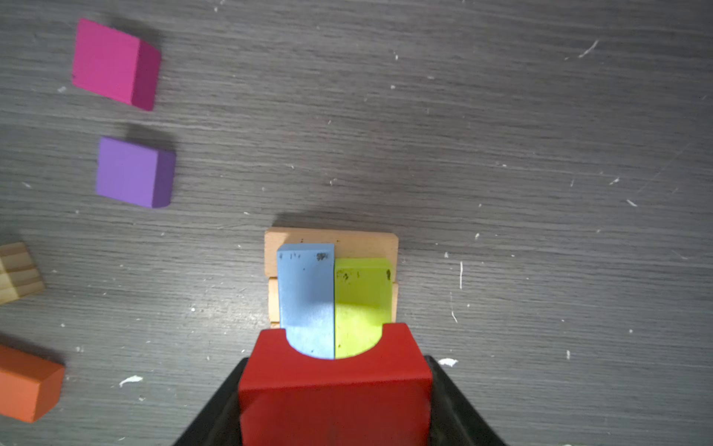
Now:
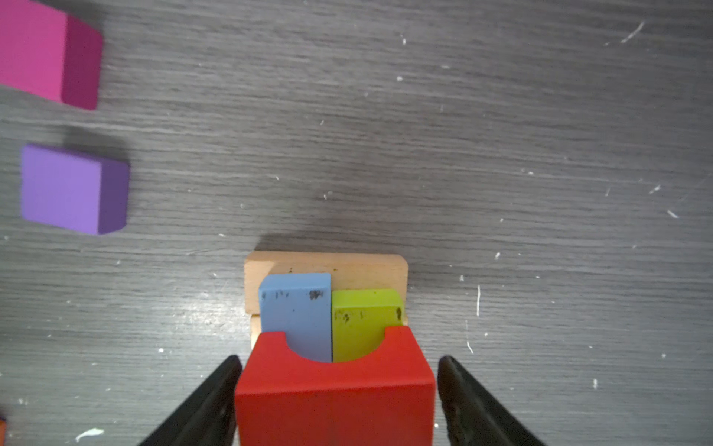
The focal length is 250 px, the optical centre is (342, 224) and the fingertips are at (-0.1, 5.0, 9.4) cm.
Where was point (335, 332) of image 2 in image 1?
[337, 288]
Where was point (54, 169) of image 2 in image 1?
[122, 155]
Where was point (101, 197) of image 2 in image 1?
[156, 179]
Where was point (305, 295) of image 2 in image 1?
[314, 256]
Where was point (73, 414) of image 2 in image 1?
[119, 362]
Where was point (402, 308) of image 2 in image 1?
[392, 271]
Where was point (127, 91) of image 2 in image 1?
[177, 97]
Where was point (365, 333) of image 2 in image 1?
[361, 290]
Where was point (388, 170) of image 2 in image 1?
[383, 161]
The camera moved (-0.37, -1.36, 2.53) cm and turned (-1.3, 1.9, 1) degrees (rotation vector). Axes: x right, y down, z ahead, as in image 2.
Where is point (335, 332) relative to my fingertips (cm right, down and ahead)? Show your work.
In image 1: (337, 288)
Lens distortion: small
With the camera's turn undone = (337, 288) rotated by (1.3, -1.9, -1) degrees = (330, 282)
Shift in y = 282 - 332 = -50 px
Pixels from centre = 282 - 224 = 58 px
Depth = (focal length * move down - pixels from centre * move ahead) / shift = (250 * (-1.36) - 58 * 2.53) / (-50) = (-340 - 146.74) / (-50) = -486.74 / (-50) = 9.7 cm
Right of the camera ≈ -0.3 cm
Down from the camera ≈ 3.9 cm
From the fingertips = (right, down, depth) - fingertips = (-0.3, 3.9, 9.7) - (-0.1, 5.0, 9.4) = (-0.2, -1.1, 0.3) cm
Would closing now pinch that exact spot? maybe
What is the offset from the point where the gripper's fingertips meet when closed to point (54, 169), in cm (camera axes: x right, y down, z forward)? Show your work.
In image 1: (122, 155)
Lens distortion: small
With the camera's turn undone = (122, 155) rotated by (1.3, -1.9, -1) degrees = (104, 151)
Shift in x = 104 - 54 = 50 px
Pixels from centre = 104 - 342 = -238 px
Depth = (focal length * move right - pixels from centre * move ahead) / shift = (250 * (-0.37) - (-238) * 2.53) / 50 = (-92.5 - (-602.14)) / 50 = 509.64 / 50 = 10.2 cm
Right of the camera ≈ -11.8 cm
Down from the camera ≈ -2.1 cm
From the fingertips = (right, down, depth) - fingertips = (-11.8, -2.1, 10.2) - (-0.1, 5.0, 9.4) = (-11.7, -7.1, 0.8) cm
Would closing now pinch that exact spot? no
